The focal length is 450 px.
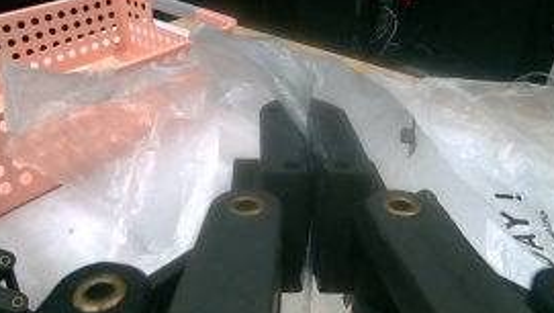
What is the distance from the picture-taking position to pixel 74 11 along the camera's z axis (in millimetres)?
488

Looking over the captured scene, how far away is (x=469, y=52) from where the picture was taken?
184.7cm

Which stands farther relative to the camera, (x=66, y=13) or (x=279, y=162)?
(x=66, y=13)

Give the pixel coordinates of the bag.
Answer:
(240, 62)

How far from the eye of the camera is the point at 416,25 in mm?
2005

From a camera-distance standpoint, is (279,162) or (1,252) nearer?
(279,162)

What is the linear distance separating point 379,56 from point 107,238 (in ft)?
5.855

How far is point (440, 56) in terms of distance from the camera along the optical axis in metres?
1.973

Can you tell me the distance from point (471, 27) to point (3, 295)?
6.345 ft

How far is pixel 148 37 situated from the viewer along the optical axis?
0.513 metres

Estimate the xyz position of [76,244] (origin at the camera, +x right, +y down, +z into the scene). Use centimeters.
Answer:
(-13.3, 5.8, 29.6)

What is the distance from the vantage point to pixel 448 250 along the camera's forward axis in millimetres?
63

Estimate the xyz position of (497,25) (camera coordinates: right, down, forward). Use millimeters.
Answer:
(851, -506, 1700)

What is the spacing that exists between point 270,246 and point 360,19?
6.243ft

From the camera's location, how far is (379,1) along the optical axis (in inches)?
72.35

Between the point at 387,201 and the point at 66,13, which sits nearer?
the point at 387,201

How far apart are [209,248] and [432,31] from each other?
83.24 inches

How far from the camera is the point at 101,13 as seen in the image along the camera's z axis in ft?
1.669
